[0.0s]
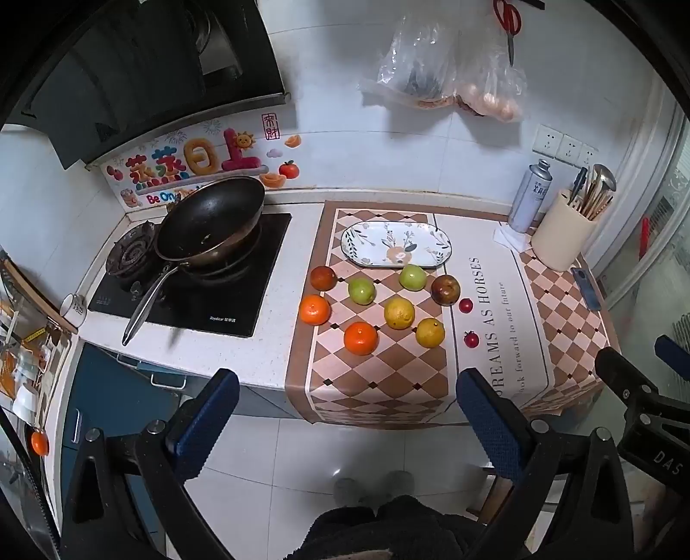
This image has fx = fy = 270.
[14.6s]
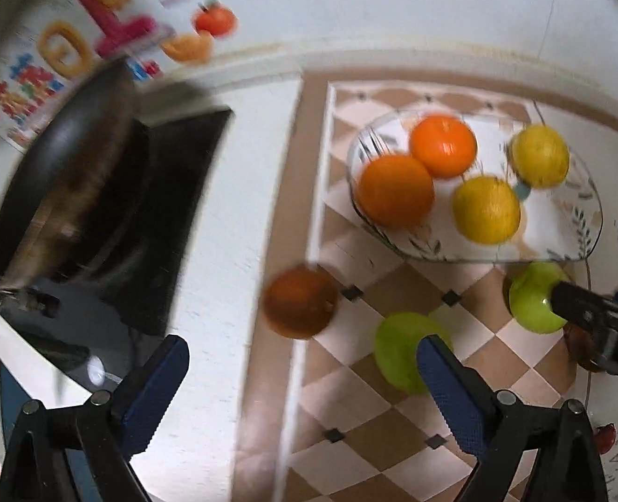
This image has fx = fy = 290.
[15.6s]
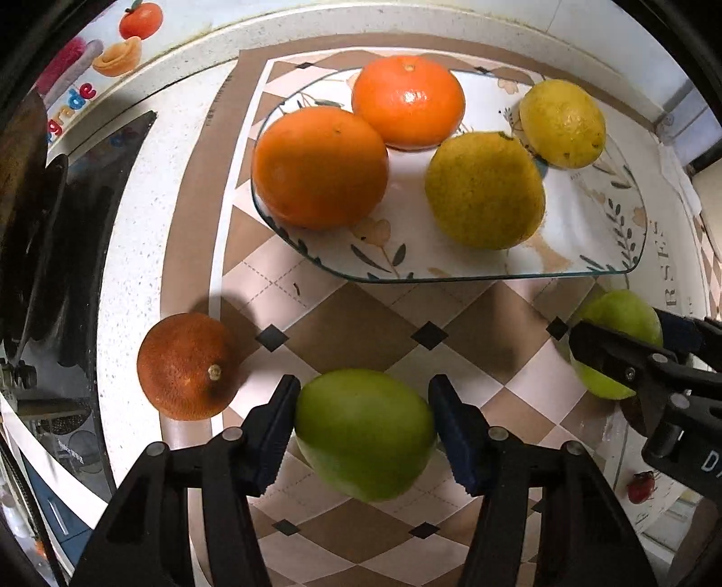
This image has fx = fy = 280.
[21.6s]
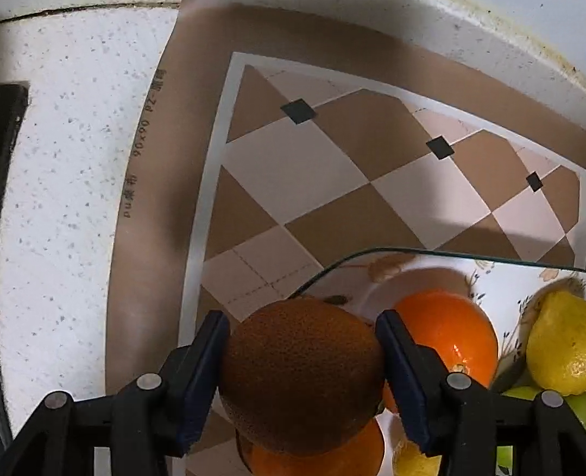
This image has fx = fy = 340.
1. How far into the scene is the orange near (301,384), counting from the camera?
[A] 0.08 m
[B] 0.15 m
[A]
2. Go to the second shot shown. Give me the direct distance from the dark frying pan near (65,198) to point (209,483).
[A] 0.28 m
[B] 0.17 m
[A]
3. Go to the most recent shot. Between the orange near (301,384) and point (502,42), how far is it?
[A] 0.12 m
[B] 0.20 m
[B]
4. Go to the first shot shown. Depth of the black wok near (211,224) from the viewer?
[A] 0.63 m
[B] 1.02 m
[A]
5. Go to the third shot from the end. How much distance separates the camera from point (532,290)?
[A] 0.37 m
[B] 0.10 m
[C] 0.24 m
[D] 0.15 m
[D]
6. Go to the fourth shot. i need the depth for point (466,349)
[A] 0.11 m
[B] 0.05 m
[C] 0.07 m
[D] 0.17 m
[A]
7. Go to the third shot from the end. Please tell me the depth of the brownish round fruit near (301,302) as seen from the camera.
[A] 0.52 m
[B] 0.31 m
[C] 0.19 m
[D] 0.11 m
[C]
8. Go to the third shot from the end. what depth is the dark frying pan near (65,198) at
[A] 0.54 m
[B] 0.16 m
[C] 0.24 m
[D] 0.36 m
[B]
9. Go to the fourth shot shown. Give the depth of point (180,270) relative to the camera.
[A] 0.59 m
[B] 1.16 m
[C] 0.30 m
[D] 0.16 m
[D]
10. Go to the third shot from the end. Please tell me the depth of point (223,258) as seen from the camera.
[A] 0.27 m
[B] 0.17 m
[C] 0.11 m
[A]
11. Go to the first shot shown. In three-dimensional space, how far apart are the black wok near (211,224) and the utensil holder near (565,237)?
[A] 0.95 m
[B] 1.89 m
[A]
